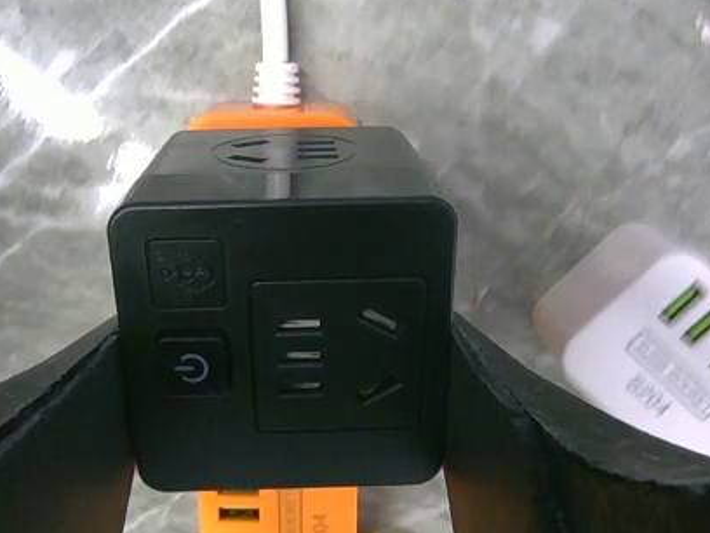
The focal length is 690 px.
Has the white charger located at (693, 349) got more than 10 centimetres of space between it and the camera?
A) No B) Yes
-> B
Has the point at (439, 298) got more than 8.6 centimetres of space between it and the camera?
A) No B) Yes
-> B
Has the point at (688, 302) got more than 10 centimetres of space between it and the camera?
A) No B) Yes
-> B
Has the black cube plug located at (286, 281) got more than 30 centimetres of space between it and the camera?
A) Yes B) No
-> B
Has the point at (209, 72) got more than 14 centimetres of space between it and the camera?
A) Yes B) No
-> A
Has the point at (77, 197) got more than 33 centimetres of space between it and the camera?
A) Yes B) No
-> B
